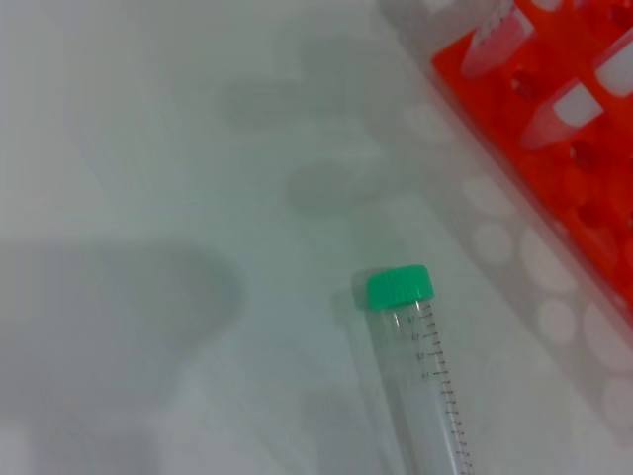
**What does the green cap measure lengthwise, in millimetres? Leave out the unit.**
19

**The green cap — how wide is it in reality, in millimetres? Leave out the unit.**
11

